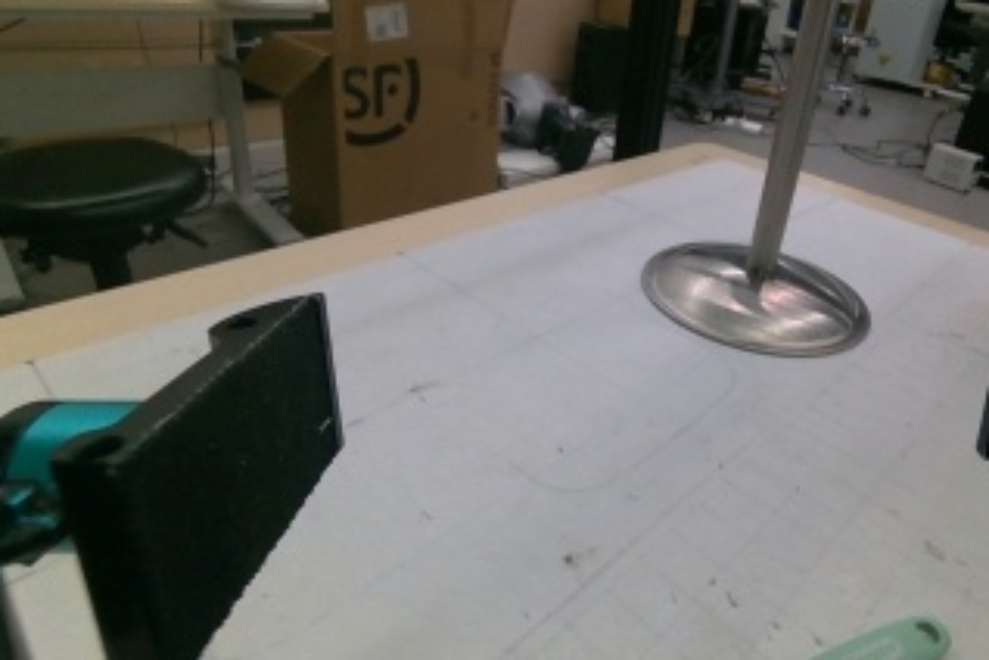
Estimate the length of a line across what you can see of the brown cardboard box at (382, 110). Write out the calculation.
Actual span ~ 56.4 cm
Edge pixels: (284, 110), (499, 110)
Span in the image = 499 - 284 = 215 px
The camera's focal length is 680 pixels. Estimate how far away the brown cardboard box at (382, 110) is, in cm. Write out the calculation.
Distance from the camera = focal length * actual span / span in the image = 680 * 56.4 / 215 = 178.4 cm
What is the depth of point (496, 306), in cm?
40.0
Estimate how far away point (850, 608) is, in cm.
24.1
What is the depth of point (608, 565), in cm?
24.7
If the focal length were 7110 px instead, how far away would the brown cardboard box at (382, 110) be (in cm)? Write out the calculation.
Distance from the camera = focal length * actual span / span in the image = 7110 * 56.4 / 215 = 1865.1 cm
